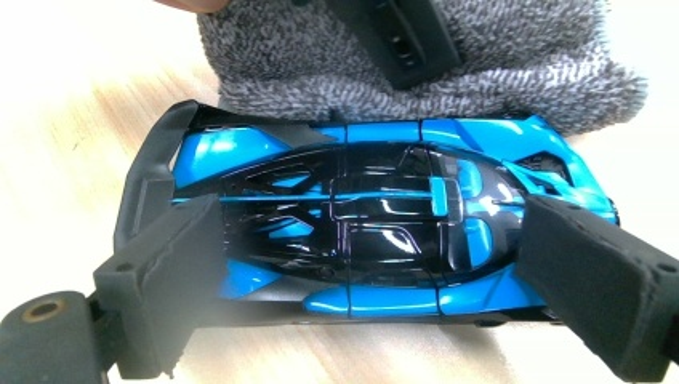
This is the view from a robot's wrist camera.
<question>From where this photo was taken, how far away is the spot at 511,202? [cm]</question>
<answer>Looks like 10.5 cm.</answer>
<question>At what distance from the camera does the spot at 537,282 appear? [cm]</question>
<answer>Looks like 8.2 cm.</answer>
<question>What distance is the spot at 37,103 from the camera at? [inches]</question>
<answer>Around 6.1 in.</answer>
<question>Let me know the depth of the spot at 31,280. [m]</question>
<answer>Maybe 0.125 m.</answer>
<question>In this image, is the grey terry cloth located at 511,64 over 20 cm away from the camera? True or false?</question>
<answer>false</answer>
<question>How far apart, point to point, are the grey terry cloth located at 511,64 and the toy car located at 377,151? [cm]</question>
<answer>roughly 5.4 cm</answer>
